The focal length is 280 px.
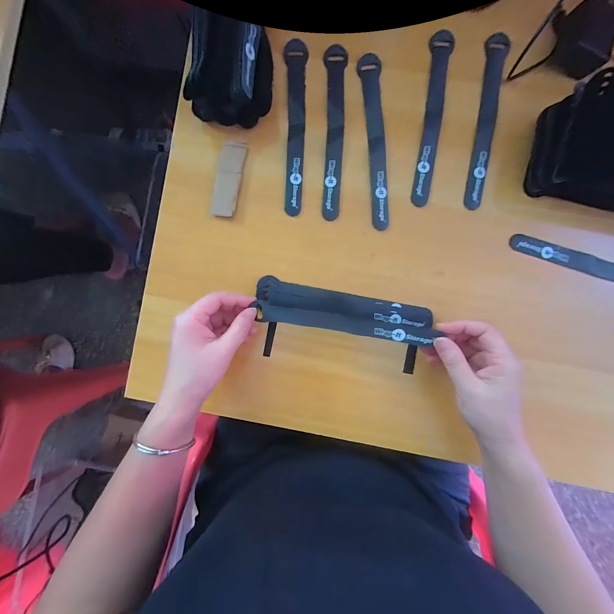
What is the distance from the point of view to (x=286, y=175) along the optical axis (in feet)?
1.07

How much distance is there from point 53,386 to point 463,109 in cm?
85.9

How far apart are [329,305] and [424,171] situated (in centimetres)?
19.3

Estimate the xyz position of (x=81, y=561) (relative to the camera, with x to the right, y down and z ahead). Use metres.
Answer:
(-0.186, 0.210, 0.227)

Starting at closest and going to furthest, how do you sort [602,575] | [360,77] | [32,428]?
1. [360,77]
2. [32,428]
3. [602,575]

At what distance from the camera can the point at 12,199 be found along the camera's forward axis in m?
0.68

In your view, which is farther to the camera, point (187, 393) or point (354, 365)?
point (354, 365)

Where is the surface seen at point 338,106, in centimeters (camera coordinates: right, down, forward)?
(3.8, -24.2, 33.2)

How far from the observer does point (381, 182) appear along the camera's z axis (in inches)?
12.68

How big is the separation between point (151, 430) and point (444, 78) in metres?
0.50

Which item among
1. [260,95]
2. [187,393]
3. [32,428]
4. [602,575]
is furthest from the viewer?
[602,575]

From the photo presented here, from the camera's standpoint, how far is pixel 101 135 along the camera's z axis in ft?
2.71

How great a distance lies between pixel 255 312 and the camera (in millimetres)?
290

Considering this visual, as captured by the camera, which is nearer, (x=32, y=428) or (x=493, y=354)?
(x=493, y=354)

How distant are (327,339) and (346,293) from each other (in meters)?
0.06

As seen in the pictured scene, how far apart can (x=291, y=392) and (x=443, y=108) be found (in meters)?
0.38

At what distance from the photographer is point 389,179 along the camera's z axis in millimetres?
324

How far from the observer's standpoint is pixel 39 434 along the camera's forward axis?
569 millimetres

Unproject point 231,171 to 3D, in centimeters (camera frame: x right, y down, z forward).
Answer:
(-8.9, -16.0, 32.5)

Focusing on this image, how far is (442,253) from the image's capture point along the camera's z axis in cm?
31.5

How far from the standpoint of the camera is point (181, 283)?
12.82 inches

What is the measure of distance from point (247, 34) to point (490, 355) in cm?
40.3
